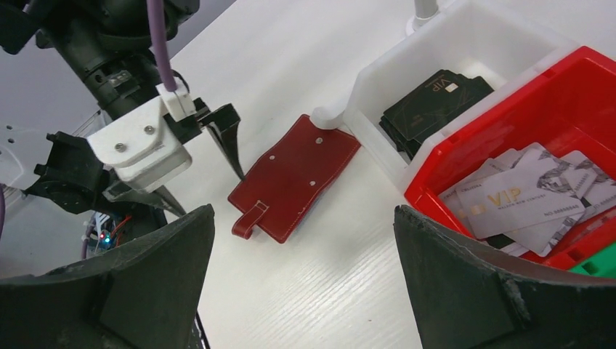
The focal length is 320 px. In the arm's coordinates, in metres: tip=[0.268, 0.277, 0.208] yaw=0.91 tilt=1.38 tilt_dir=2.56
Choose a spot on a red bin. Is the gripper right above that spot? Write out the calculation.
Red bin: pixel (501, 116)
Where the gripper would land: (382, 277)
Offset right in the picture ≈ 0.122 m
Offset up in the picture ≈ 0.105 m
Picture right, in the arm's axes = (cos(yaw), sin(yaw)) = (cos(0.91), sin(0.91)) = (0.614, 0.790)
Picture up, in the arm's axes = (-sin(yaw), cos(yaw)) = (-0.790, 0.614)
Move = offset right * picture right + offset up * picture up = 0.122 * (0.614, 0.790) + 0.105 * (-0.790, 0.614) = (-0.008, 0.161) m
New position = tip + move = (0.268, 0.277) + (-0.008, 0.161) = (0.260, 0.438) m
Distance to move = sqrt((-0.008)^2 + 0.161^2) = 0.161 m
Lined up (within 0.02 m)? 0.161 >= 0.02, so no
